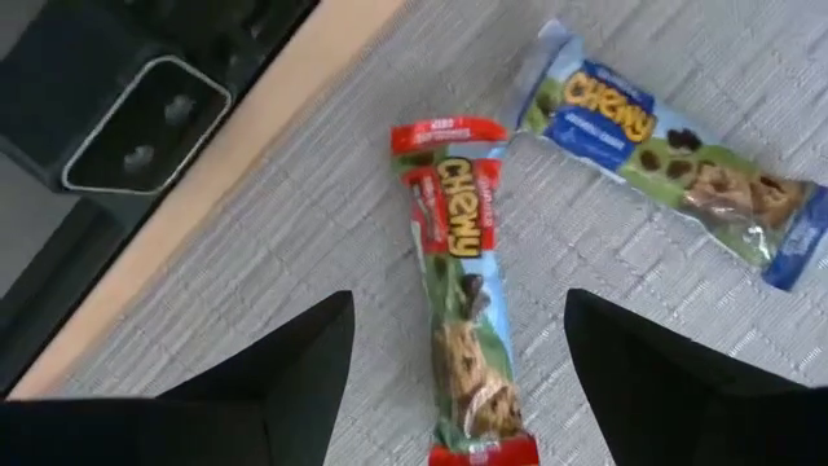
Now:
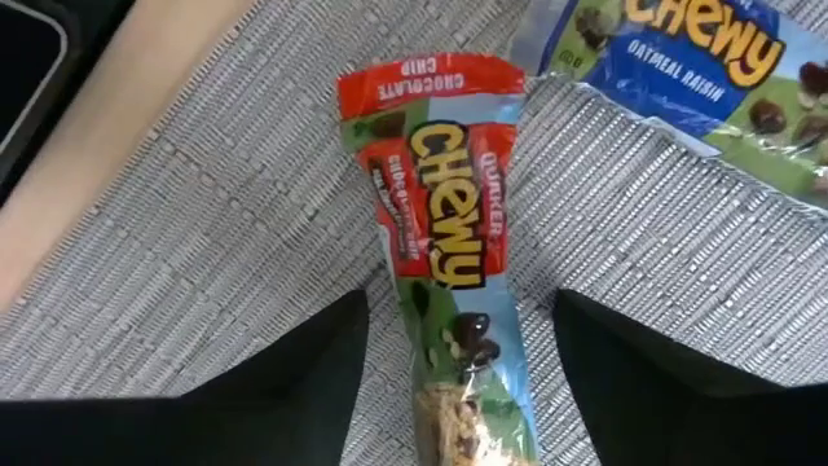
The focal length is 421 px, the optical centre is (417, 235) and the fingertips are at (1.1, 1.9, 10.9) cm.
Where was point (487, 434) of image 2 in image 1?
[481, 355]
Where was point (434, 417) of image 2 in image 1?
[447, 345]
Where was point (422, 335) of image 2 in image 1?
[441, 290]
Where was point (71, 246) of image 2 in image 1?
[202, 234]
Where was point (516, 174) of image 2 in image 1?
[502, 191]
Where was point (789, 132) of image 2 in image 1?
[664, 170]
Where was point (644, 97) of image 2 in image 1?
[579, 145]
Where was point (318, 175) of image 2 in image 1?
[372, 189]
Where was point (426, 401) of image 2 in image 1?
[442, 335]
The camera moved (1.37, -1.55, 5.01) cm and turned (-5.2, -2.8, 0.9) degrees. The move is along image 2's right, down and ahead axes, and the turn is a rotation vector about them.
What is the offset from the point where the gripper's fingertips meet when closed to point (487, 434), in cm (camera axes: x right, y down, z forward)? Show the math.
In image 1: (481, 355)
Lens distortion: small
With the camera's turn undone = (481, 355) rotated by (5.2, 2.8, -0.9) degrees = (502, 314)
Disparity in y = 314 − 434 = -120 px
Pixels from centre = 314 − 235 = 79 px
Depth = (focal length × move down − pixels from centre × move ahead) ÷ disparity = (421 × (-1.55) − 79 × 5.01) ÷ (-120) = (-652.55 − 395.79) ÷ (-120) = -1048.34 ÷ (-120) = 8.7 cm
Right of the camera = (x − centre x) × depth ÷ focal length = (487 − 417) × 8.7 ÷ 421 = 1.4 cm
Down from the camera = (y − centre y) × depth ÷ focal length = (434 − 235) × 8.7 ÷ 421 = 4.1 cm
Offset = (right, down, depth) − fingertips = (1.4, 4.1, 8.7) − (1.1, 1.9, 10.9) = (0.3, 2.2, -2.2) cm
Between the fingers? maybe
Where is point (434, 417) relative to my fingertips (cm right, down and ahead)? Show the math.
In image 1: (447, 345)
Lens distortion: small
With the camera's turn undone = (447, 345) rotated by (5.2, 2.8, -0.9) degrees = (468, 305)
Disparity in y = 305 − 417 = -112 px
Pixels from centre = 305 − 235 = 70 px
Depth = (focal length × move down − pixels from centre × move ahead) ÷ disparity = (421 × (-1.55) − 70 × 5.01) ÷ (-112) = (-652.55 − 350.7) ÷ (-112) = -1003.25 ÷ (-112) = 9.0 cm
Right of the camera = (x − centre x) × depth ÷ focal length = (434 − 417) × 9.0 ÷ 421 = 0.4 cm
Down from the camera = (y − centre y) × depth ÷ focal length = (417 − 235) × 9.0 ÷ 421 = 3.9 cm
Offset = (right, down, depth) − fingertips = (0.4, 3.9, 9.0) − (1.1, 1.9, 10.9) = (-0.7, 2.0, -1.9) cm
Between the fingers? maybe
